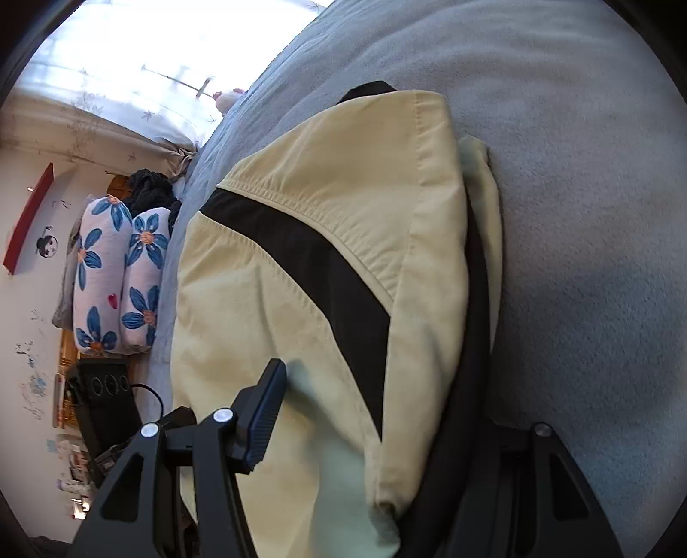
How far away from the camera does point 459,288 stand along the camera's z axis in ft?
0.233

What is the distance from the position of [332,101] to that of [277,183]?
0.454 ft

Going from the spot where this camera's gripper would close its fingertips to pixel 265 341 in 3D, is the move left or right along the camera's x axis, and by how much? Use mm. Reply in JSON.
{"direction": "left", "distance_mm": 42}

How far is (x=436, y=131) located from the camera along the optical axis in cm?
8.5

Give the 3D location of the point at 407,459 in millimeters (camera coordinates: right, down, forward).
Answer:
(18, 46, 63)

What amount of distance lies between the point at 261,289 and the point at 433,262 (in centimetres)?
9.4

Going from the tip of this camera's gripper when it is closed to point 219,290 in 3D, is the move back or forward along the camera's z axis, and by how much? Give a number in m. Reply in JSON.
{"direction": "forward", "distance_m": 0.031}

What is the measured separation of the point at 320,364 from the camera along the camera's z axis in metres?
0.104

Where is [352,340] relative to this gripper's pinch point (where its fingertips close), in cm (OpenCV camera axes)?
(0.2, -2.1, -3.9)

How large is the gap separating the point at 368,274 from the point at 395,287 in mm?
12

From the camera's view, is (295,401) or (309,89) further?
(309,89)

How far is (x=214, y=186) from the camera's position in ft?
1.546

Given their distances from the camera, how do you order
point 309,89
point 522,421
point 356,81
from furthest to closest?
point 309,89 → point 356,81 → point 522,421

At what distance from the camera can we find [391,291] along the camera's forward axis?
0.274ft

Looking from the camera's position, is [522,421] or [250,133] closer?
[522,421]

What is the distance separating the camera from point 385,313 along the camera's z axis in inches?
3.29

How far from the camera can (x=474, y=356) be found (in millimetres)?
67

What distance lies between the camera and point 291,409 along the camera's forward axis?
0.363 ft

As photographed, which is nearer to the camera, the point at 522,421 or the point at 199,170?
the point at 522,421

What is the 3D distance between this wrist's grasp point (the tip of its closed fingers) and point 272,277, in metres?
0.060

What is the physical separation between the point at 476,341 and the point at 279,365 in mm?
79

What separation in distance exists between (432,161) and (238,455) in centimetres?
11.8

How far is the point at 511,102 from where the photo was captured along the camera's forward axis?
0.266 ft

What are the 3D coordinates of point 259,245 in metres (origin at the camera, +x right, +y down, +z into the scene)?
(-0.049, -0.029, 0.144)

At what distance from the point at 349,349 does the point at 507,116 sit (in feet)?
0.412

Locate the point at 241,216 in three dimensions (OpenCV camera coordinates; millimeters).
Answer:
(-68, -53, 157)

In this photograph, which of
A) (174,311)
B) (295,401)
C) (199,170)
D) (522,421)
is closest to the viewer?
(522,421)
